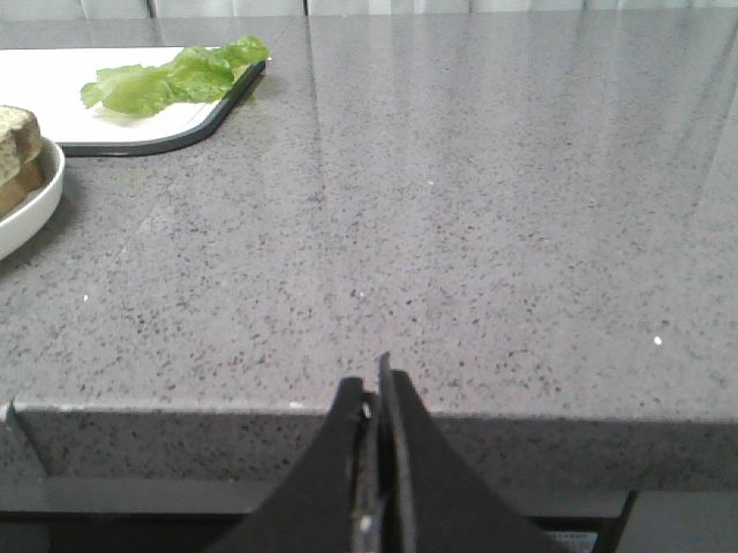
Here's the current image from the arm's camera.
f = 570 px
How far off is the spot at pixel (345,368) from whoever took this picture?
201 mm

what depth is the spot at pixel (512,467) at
192 mm

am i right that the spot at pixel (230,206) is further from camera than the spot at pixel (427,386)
yes

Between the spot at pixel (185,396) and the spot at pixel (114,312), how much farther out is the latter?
39 mm

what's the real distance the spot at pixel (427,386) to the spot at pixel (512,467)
39 mm

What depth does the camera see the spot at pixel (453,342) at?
210 mm

